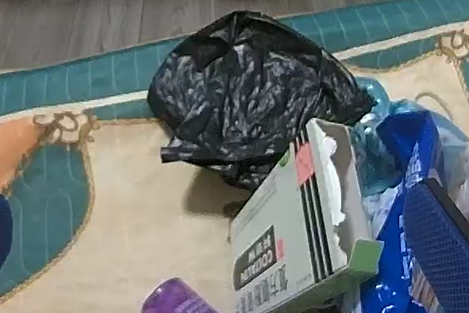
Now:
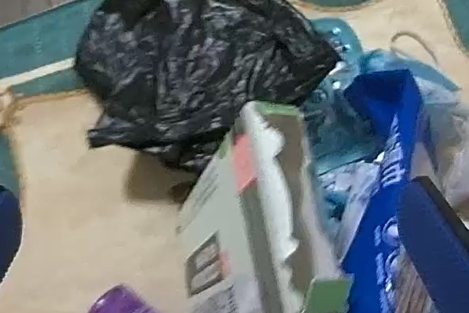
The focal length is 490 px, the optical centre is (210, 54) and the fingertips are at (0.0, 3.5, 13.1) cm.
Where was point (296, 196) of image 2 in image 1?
[344, 189]
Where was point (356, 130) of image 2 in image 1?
[382, 168]
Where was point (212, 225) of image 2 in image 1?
[267, 223]
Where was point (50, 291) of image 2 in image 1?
[108, 286]
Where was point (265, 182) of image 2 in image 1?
[322, 175]
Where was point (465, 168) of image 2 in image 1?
out of view
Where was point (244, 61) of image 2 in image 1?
[296, 103]
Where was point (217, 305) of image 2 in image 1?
[267, 286]
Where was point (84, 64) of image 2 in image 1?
[157, 97]
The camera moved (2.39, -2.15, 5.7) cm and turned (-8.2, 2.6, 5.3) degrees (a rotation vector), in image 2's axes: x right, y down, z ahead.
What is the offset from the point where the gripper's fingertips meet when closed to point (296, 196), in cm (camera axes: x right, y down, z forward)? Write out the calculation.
Same point in image 1: (344, 189)
Lens distortion: large, but it mostly cancels out here
Without the rotation = (344, 189) rotated by (8.2, -2.6, -5.3) degrees = (325, 104)
Disparity in y = 104 - 196 = -92 px
Pixels from centre = 104 - 54 = 50 px
Depth = (focal length * move down - pixels from centre * move ahead) / disparity = (490 * (-2.15) - 50 * 5.7) / (-92) = (-1053.5 - 285) / (-92) = -1338.5 / (-92) = 14.5 cm
Right of the camera ~ 2.7 cm
Down from the camera ~ 4.4 cm
Offset = (right, down, depth) - fingertips = (2.7, 4.4, 14.5) - (0.0, 3.5, 13.1) = (2.7, 0.9, 1.4) cm
Is that point where the fingertips would close? maybe
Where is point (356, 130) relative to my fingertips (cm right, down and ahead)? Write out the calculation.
Same point in image 1: (382, 168)
Lens distortion: too large to triangulate
Depth by eye ~ 26.3 cm
Right of the camera ~ 8.1 cm
Down from the camera ~ 4.3 cm
Offset = (right, down, depth) - fingertips = (8.1, 4.3, 26.3) - (0.0, 3.5, 13.1) = (8.1, 0.8, 13.2) cm
Is that point where the fingertips would close? no
